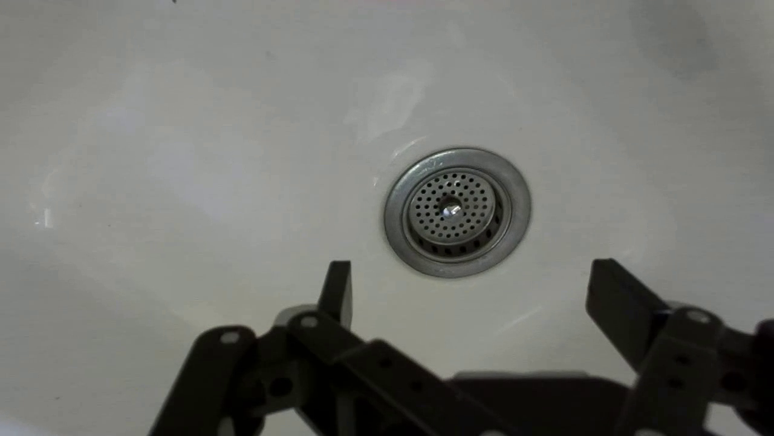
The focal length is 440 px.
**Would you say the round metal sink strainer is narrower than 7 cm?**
no

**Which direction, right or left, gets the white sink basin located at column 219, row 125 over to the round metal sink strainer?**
right

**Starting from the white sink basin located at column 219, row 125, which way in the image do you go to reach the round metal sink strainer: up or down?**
down

